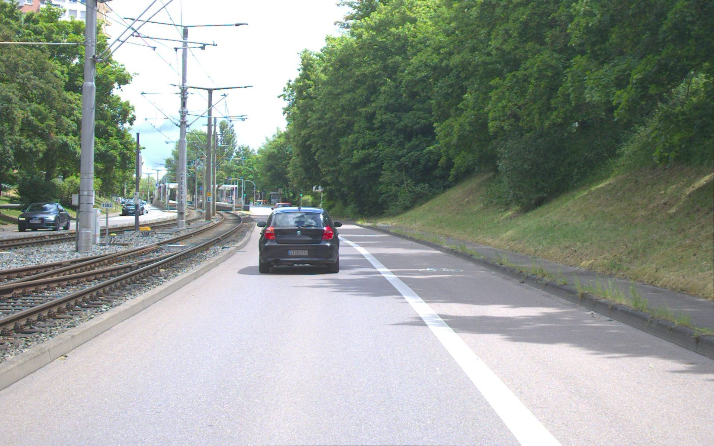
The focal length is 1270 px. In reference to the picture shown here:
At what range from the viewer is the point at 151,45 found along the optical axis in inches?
1399

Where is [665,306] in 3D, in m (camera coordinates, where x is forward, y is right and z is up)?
(17.16, 4.18, -1.17)

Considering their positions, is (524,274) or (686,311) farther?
(524,274)

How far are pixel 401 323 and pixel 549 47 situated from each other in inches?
1207

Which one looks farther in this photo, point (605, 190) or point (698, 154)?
point (605, 190)

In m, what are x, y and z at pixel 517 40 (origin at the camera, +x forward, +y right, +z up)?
(47.69, 6.10, 6.63)

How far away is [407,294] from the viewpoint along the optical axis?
20827mm

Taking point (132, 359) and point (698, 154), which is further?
point (698, 154)

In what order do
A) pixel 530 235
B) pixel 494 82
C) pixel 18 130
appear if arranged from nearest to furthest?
pixel 530 235, pixel 494 82, pixel 18 130

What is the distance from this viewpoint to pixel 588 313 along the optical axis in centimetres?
1786

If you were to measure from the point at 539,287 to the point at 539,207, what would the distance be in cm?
2353

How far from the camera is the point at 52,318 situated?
53.4 feet

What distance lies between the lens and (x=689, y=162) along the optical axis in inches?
1158

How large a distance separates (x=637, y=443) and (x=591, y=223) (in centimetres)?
2715

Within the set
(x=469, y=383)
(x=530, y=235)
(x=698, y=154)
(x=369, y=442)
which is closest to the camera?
(x=369, y=442)

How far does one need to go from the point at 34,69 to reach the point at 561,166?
110ft

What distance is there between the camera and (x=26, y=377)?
10471mm

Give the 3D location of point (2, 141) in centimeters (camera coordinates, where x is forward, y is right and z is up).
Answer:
(6063, -1675, 364)

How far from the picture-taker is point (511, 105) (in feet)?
151

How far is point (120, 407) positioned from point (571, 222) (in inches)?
1116

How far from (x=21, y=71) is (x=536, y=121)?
29650 millimetres

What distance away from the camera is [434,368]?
38.2ft

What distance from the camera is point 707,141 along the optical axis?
1158 inches
